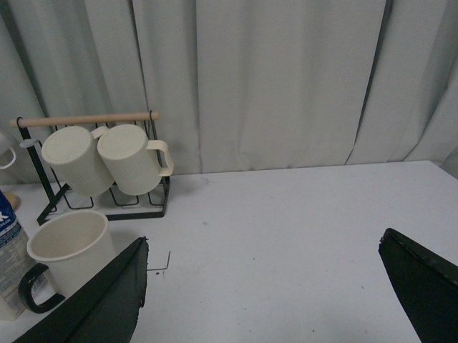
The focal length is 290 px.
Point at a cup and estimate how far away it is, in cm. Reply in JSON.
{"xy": [126, 150], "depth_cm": 42.6}
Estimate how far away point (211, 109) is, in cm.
55.3
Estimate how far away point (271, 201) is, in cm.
56.2
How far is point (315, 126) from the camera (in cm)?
60.2
